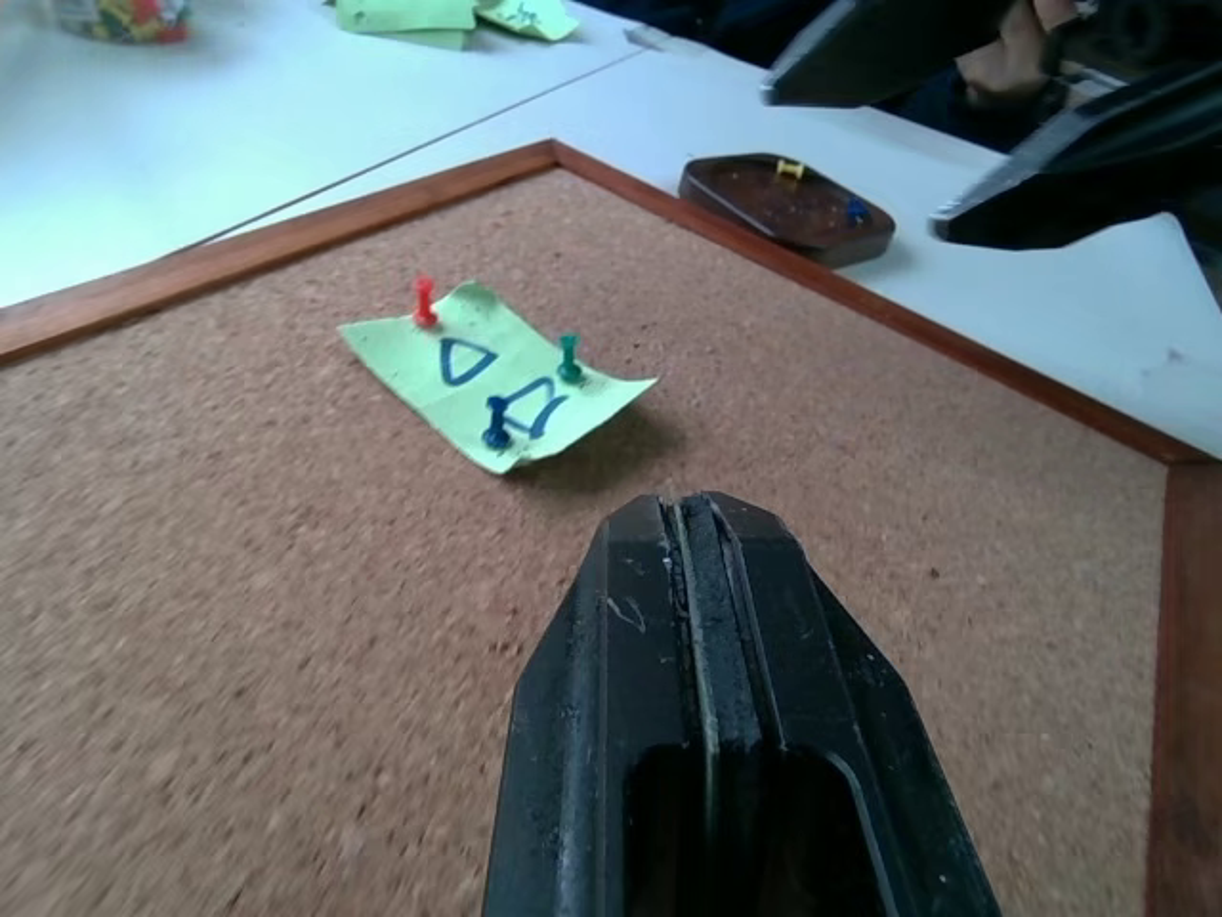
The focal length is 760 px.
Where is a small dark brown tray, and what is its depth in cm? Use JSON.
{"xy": [766, 230], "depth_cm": 32.0}
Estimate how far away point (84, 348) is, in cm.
18.7
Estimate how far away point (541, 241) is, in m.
0.278
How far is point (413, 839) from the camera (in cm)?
12.1
